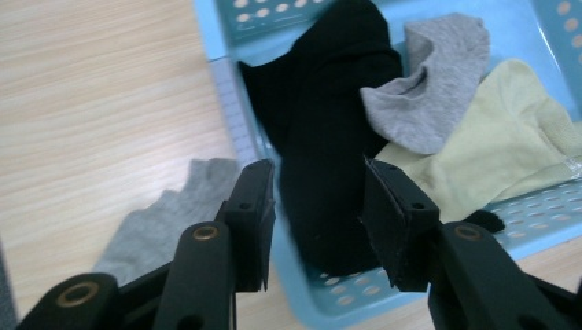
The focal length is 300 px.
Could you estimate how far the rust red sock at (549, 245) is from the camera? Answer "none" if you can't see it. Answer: none
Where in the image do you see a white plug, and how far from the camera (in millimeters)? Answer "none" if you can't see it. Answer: none
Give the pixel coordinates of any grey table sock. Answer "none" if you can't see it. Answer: (165, 212)
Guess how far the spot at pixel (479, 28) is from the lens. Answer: About 232mm
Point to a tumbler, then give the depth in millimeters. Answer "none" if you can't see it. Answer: none
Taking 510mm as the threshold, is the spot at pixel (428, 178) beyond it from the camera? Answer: No
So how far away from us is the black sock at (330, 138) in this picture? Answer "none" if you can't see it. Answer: About 220mm
